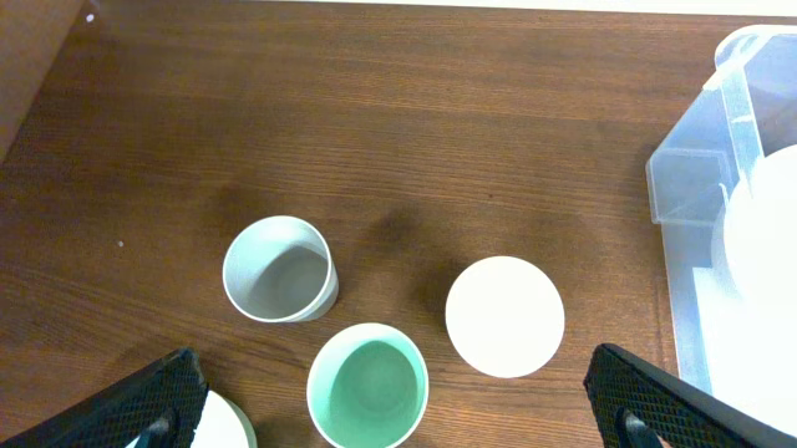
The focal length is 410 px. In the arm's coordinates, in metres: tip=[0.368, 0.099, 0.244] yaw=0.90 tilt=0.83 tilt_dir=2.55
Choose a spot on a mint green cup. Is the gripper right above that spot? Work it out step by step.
Mint green cup: at (369, 375)
Spot straight below the gripper: (418, 378)
Gap right in the image ≈ -0.042 m
Gap up in the image ≈ 0.003 m
Image right, in the arm's axes = (cos(yaw), sin(yaw)) = (cos(0.90), sin(0.90)) = (0.622, 0.783)
Image up, in the arm's axes = (-sin(yaw), cos(yaw)) = (-0.783, 0.622)
Move = gap right × image right + gap up × image up = -0.042 × (0.622, 0.783) + 0.003 × (-0.783, 0.622) = (-0.028, -0.031) m
Goal = tip + move = (0.368, 0.099) + (-0.028, -0.031) = (0.340, 0.068) m
Length of the move = √((-0.028)² + (-0.031)²) = 0.042 m
Lined up (within 0.02 m)? 0.042 ≥ 0.02, so no
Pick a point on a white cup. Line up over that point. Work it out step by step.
White cup: at (278, 271)
Spot straight below the gripper: (418, 378)
Gap right in the image ≈ -0.126 m
Gap up in the image ≈ 0.089 m
Image right, in the arm's axes = (cos(yaw), sin(yaw)) = (cos(0.90), sin(0.90)) = (0.622, 0.783)
Image up, in the arm's axes = (-sin(yaw), cos(yaw)) = (-0.783, 0.622)
Move = gap right × image right + gap up × image up = -0.126 × (0.622, 0.783) + 0.089 × (-0.783, 0.622) = (-0.148, -0.043) m
Goal = tip + move = (0.368, 0.099) + (-0.148, -0.043) = (0.220, 0.056) m
Length of the move = √((-0.148)² + (-0.043)²) = 0.154 m
Lined up to begin with (within 0.02 m)? 0.154 ≥ 0.02, so no
